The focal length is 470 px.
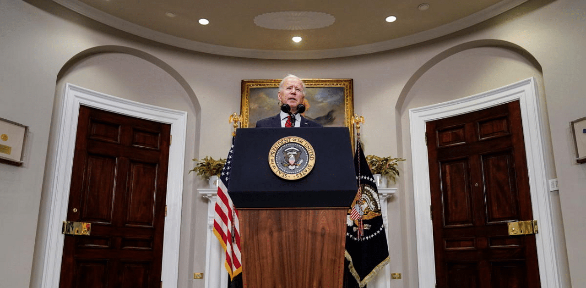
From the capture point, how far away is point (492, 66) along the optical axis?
5223 millimetres

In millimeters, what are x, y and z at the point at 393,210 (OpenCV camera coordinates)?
(1165, 764, 5445)

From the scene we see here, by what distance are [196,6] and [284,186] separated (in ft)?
11.5

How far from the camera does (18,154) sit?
425cm

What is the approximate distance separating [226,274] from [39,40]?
121 inches

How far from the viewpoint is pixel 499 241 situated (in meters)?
4.79

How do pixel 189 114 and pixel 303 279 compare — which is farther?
pixel 189 114

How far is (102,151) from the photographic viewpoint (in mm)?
5184

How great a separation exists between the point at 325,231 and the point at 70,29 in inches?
164

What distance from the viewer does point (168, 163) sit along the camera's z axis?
5.64 metres

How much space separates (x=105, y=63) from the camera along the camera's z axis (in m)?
5.43

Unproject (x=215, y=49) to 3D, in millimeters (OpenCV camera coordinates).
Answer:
(-982, -1191, 5973)

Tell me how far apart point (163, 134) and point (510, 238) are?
13.2 feet

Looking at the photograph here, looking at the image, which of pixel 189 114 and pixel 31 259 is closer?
pixel 31 259

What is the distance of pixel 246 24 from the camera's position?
17.8ft

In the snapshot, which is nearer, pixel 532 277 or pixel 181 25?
pixel 532 277

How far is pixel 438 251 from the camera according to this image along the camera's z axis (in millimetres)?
5195

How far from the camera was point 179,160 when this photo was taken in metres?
5.70

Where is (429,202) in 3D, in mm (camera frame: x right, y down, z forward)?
(1557, 660, 5375)

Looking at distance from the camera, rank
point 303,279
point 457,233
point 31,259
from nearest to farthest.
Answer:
point 303,279 → point 31,259 → point 457,233

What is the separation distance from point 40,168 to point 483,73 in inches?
186

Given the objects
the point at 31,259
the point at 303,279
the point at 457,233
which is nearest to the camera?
the point at 303,279

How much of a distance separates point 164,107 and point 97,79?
0.82 meters
